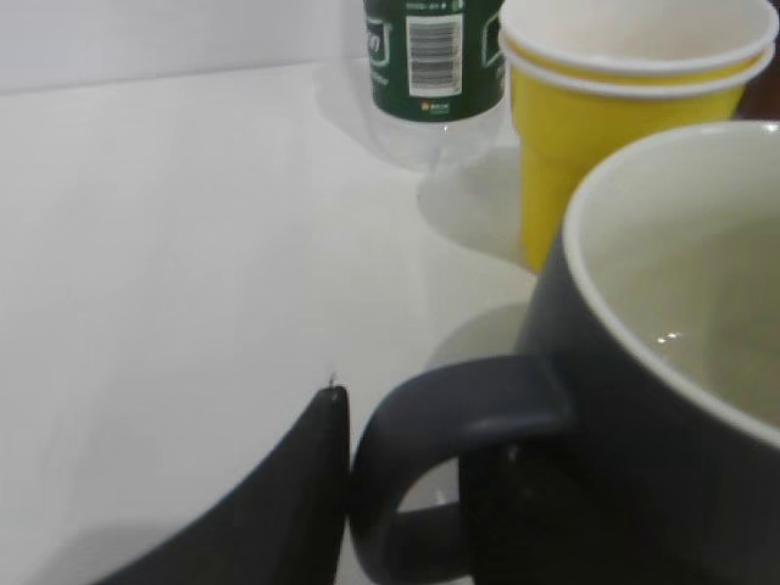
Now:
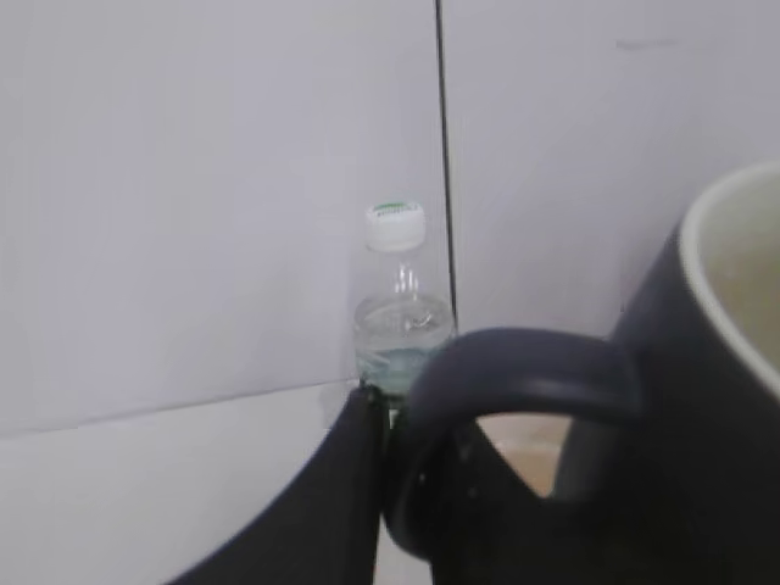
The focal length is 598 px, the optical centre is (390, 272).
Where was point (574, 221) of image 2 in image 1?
out of view
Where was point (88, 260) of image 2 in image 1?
out of view
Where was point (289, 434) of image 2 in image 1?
[269, 110]
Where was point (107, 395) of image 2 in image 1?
[29, 59]
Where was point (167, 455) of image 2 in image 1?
[108, 128]
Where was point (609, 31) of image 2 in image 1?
out of view
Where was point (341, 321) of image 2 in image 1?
out of view
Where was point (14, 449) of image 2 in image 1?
out of view
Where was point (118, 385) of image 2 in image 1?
[41, 45]
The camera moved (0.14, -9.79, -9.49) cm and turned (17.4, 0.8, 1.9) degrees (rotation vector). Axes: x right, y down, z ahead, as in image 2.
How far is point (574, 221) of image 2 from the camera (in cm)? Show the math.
Same point in image 1: out of view, so can't triangulate
Estimated depth ≈ 45.9 cm
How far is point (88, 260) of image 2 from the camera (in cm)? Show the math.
Same point in image 1: out of view, so can't triangulate
Estimated depth ≈ 41.1 cm
